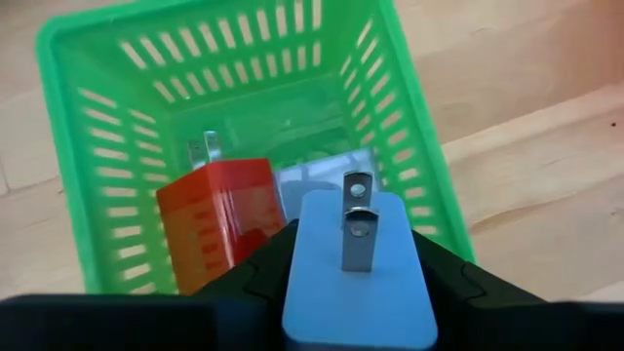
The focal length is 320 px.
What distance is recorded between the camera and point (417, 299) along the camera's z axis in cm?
6.3

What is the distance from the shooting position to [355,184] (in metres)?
0.075

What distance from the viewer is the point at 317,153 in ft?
0.506

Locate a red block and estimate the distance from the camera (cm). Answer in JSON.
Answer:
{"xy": [219, 211], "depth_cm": 10.5}

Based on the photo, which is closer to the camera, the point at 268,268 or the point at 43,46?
the point at 268,268

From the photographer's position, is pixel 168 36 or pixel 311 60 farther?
pixel 311 60

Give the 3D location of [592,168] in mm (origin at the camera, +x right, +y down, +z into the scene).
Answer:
(144, -5, 162)

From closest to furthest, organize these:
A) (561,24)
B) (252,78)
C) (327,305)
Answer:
(327,305), (252,78), (561,24)

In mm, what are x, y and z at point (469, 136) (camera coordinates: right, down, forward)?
(79, -22, 161)

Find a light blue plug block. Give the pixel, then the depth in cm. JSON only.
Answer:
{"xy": [356, 283], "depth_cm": 6.6}

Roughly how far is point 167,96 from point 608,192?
223 mm

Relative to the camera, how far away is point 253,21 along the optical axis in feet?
0.376

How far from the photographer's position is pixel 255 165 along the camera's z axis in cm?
11.5

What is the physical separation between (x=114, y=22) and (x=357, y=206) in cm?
9.7

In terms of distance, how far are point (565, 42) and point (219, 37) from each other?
180 millimetres

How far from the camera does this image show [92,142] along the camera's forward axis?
0.105m

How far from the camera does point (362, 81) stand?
0.437ft

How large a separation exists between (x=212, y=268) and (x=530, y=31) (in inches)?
7.76

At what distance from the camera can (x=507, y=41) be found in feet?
0.549
